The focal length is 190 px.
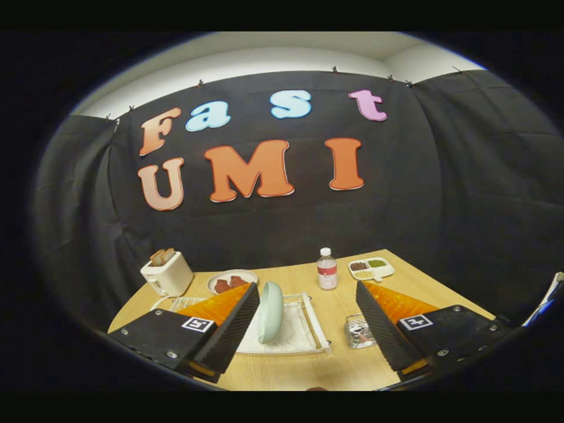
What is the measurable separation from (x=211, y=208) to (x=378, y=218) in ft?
2.418

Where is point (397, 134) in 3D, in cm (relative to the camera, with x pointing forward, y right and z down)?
(68.8, 50.6, -40.7)

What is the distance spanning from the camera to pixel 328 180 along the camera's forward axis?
2.458 ft

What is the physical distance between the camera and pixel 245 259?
853 millimetres

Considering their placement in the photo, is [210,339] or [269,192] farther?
[269,192]

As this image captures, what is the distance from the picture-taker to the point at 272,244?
0.826 metres

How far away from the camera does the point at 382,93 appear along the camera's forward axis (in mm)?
635

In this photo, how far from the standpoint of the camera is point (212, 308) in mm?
95

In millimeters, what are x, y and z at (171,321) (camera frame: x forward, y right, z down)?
(67, -56, 59)

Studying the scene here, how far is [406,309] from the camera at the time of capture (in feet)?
0.251

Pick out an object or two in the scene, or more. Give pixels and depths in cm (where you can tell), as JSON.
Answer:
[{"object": "divided tray", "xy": [371, 268], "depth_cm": 61.2}, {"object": "white dish rack", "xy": [308, 329]}, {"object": "cream toaster", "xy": [167, 275], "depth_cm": 54.4}, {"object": "small wire basket", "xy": [359, 331]}, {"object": "small bottle", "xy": [327, 269], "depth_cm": 52.6}, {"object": "pale green plate", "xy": [270, 311]}]

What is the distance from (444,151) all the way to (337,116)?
564 mm

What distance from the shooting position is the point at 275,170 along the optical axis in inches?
29.11

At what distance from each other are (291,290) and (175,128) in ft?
2.954

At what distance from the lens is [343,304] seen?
1.584 ft

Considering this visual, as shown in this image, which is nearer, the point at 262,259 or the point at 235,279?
the point at 235,279

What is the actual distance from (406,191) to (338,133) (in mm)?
434

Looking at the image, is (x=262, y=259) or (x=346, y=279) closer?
(x=346, y=279)
